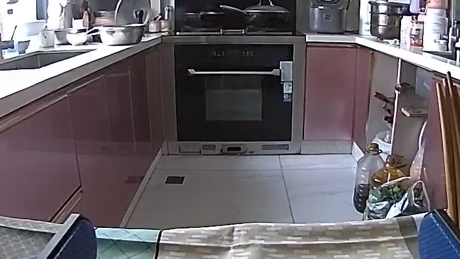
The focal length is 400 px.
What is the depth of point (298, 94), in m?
2.576
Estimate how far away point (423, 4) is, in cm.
197.8
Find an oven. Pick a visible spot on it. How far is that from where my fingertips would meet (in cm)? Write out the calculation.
Where the fingertips would meet: at (255, 206), depth: about 13.1 cm
Oven: at (239, 89), depth: about 256.1 cm
Ahead = object depth - fingertip depth = 256.1 - 13.1 = 243.0 cm
Right of the fingertips: about -11.2 cm
Down from the fingertips: about -12.3 cm
Total distance = sqrt(ahead^2 + right^2 + down^2) = sqrt(243.0^2 + (-11.2)^2 + (-12.3)^2) = 243.6 cm
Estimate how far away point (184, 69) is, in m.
2.510
